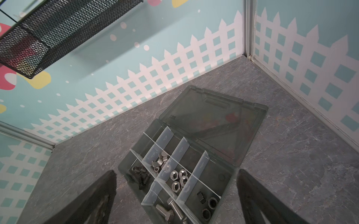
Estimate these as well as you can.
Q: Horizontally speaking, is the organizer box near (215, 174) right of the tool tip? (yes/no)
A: Yes
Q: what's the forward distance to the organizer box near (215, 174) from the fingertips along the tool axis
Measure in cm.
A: 15.5
